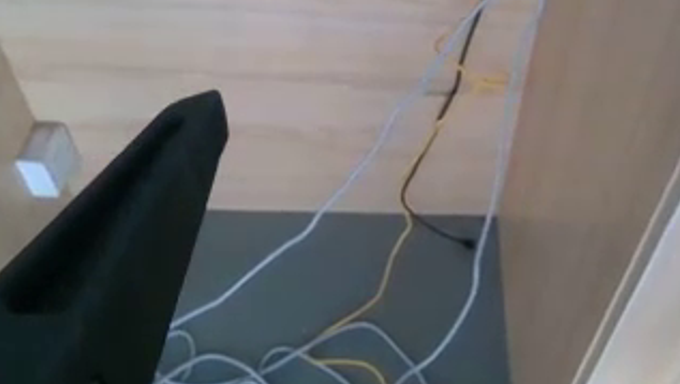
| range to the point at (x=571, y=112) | 74.8 cm |
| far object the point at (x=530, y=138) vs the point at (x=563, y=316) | the point at (x=530, y=138) |
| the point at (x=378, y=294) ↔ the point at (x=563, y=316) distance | 44.9 cm |
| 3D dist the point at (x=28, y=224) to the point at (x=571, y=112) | 82.8 cm |
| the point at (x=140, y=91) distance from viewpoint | 110.9 cm |
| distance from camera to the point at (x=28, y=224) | 117.0 cm |
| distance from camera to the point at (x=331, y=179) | 121.7 cm |
